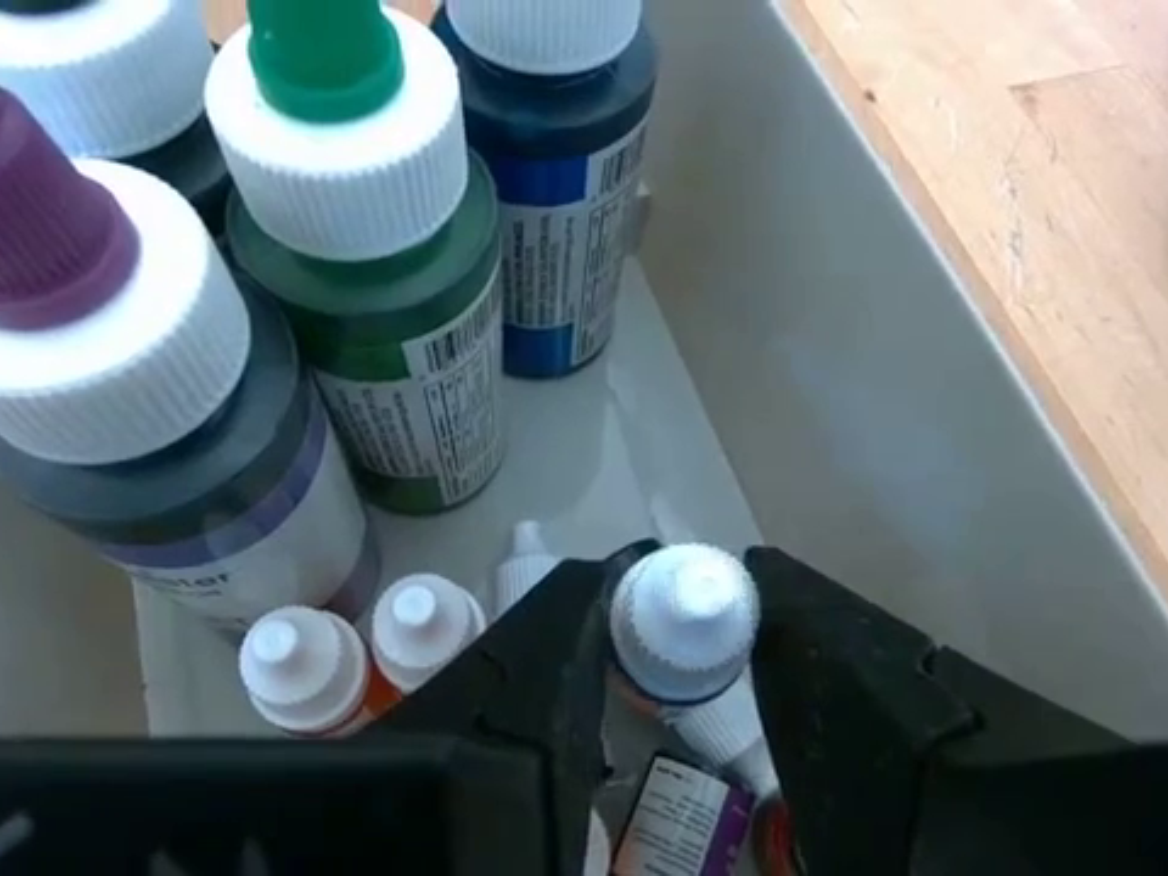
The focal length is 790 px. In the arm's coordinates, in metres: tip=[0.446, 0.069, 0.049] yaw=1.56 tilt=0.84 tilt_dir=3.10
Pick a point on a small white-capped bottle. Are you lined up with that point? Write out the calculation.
Small white-capped bottle: at (719, 728)
Where the gripper would land if lowered vertically: (675, 576)
Error right in the picture ≈ 0.012 m
Error up in the picture ≈ -0.015 m
Picture right, in the arm's axes = (cos(yaw), sin(yaw)) = (cos(1.56), sin(1.56)) = (0.011, 1.000)
Picture up, in the arm's axes = (-sin(yaw), cos(yaw)) = (-1.000, 0.011)
Move = error right · picture right + error up · picture up = 0.012 · (0.011, 1.000) + (-0.015) · (-1.000, 0.011) = (0.015, 0.012) m
Goal = tip + move = (0.446, 0.069) + (0.015, 0.012) = (0.461, 0.081) m
Distance to move = √(0.015² + 0.012²) = 0.019 m
Lined up (within 0.02 m)? 0.019 < 0.02, so yes
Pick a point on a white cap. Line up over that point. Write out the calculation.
White cap: at (684, 604)
Where the gripper would land if lowered vertically: (675, 576)
Error right in the picture ≈ -0.002 m
Error up in the picture ≈ -0.010 m
Picture right, in the arm's axes = (cos(yaw), sin(yaw)) = (cos(1.56), sin(1.56)) = (0.011, 1.000)
Picture up, in the arm's axes = (-sin(yaw), cos(yaw)) = (-1.000, 0.011)
Move = error right · picture right + error up · picture up = -0.002 · (0.011, 1.000) + (-0.010) · (-1.000, 0.011) = (0.010, -0.002) m
Goal = tip + move = (0.446, 0.069) + (0.010, -0.002) = (0.456, 0.067) m
Distance to move = √(0.010² + (-0.002)²) = 0.010 m
Lined up before the move (within 0.02 m)? 0.010 < 0.02, so yes
